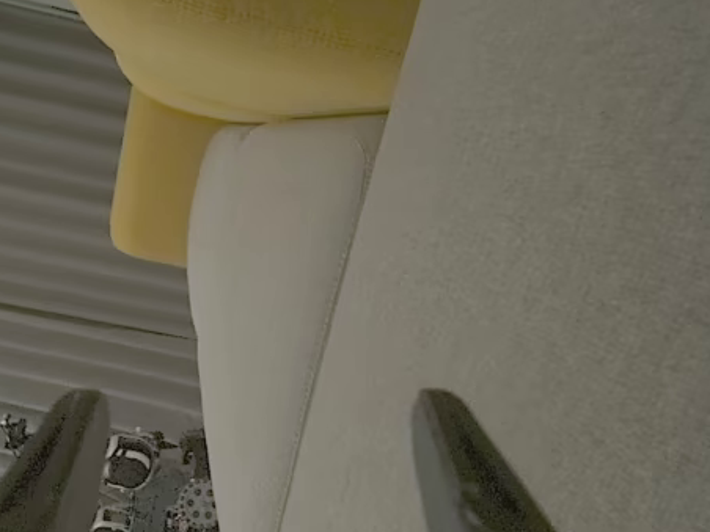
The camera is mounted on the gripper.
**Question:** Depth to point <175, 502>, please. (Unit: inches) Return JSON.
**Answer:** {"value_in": 123.1}

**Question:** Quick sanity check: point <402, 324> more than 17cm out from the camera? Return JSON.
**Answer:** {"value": true}

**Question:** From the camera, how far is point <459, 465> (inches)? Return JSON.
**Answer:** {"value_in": 3.6}

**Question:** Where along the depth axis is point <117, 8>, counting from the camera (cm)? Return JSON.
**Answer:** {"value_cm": 62.3}

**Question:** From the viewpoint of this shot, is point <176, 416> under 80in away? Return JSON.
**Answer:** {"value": false}

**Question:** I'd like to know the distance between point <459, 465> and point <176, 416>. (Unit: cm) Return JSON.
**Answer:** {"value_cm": 407.9}

